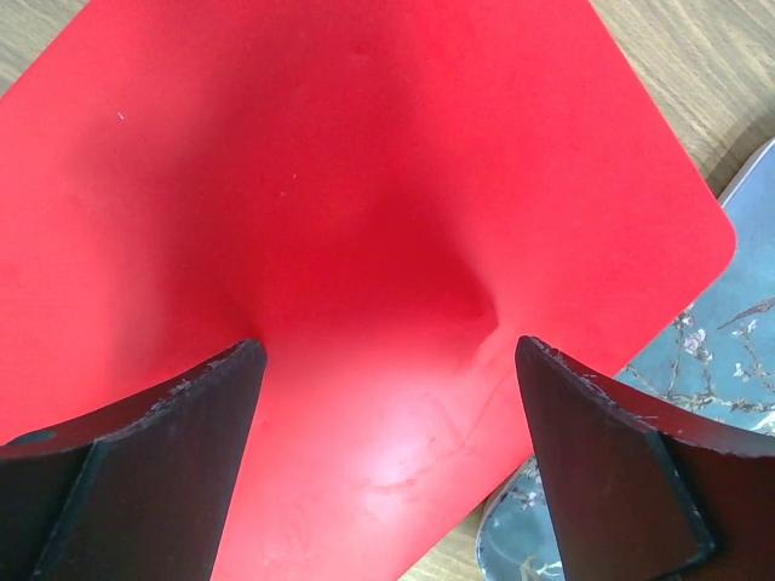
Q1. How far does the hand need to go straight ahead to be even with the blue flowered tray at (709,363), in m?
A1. 0.054

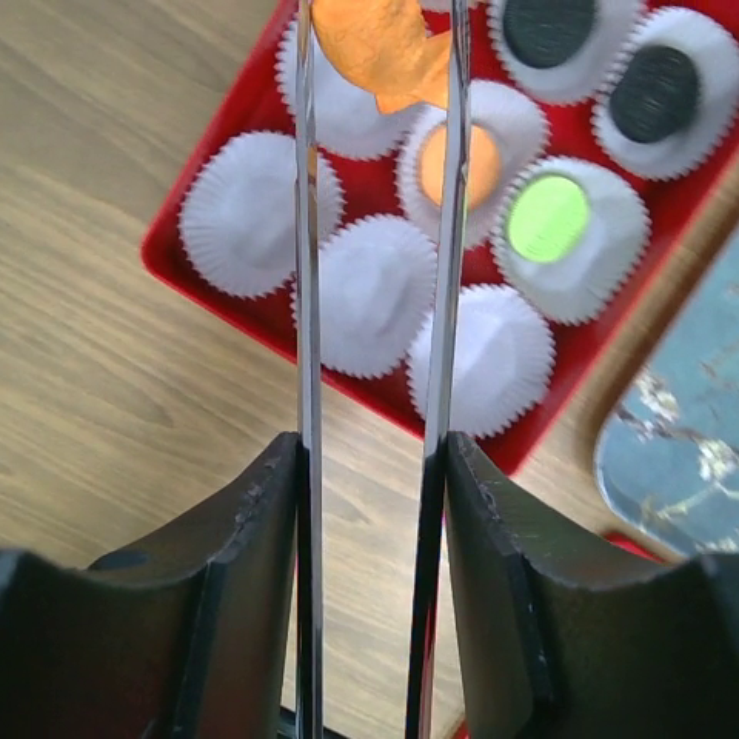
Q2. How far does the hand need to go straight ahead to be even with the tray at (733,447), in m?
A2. 0.109

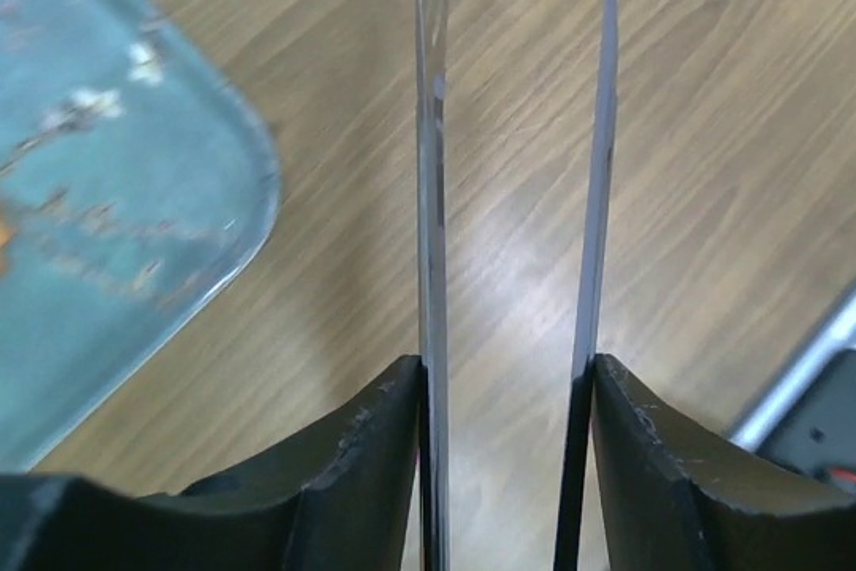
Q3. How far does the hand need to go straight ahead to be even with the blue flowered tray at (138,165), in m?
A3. 0.110

